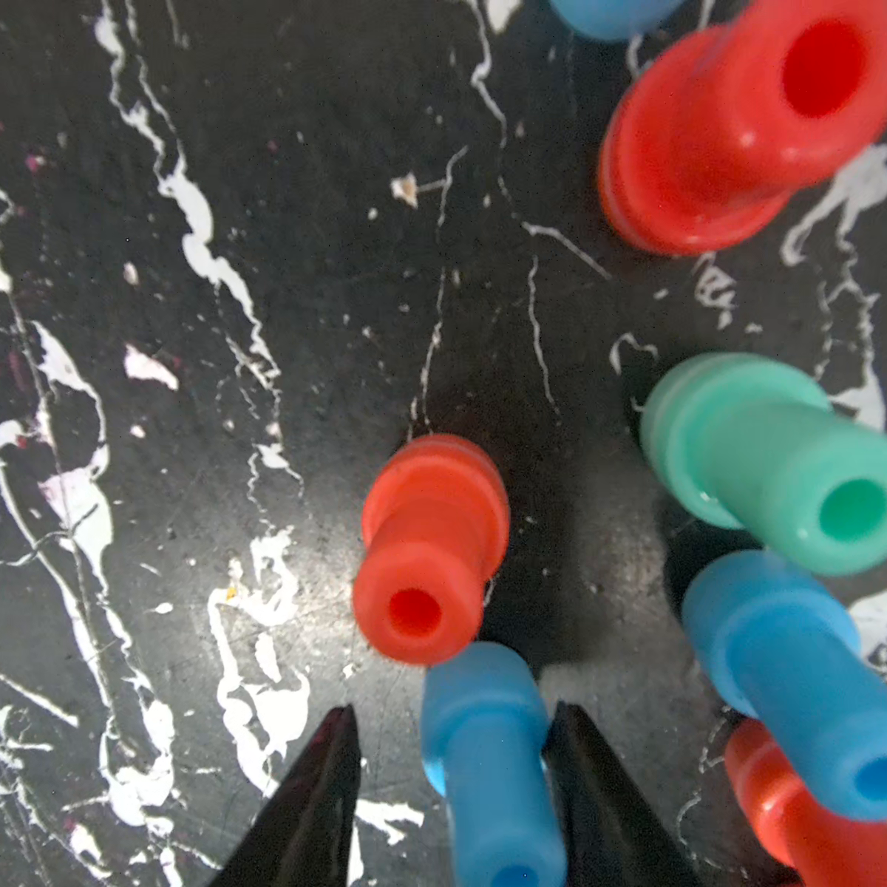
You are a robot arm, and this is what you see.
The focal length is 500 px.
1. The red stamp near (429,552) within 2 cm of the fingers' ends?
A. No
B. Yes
A. No
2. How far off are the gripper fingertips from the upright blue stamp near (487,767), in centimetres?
1.6 cm
